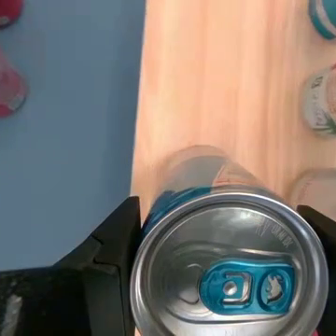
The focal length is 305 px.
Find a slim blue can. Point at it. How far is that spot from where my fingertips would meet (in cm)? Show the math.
Where the fingertips would meet: pixel (227, 222), depth ≈ 10.9 cm
Slim blue can: pixel (223, 271), depth ≈ 7.5 cm
Forward = object depth - fingertip depth = 7.5 - 10.9 = -3.4 cm
Right of the fingertips ≈ -0.4 cm
Down from the fingertips ≈ 0.7 cm
Distance = √(forward² + right² + down²) = √((-3.4)² + (-0.4)² + 0.7²) = 3.5 cm
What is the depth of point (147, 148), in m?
0.21
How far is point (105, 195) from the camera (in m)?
0.34
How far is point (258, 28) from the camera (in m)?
0.24
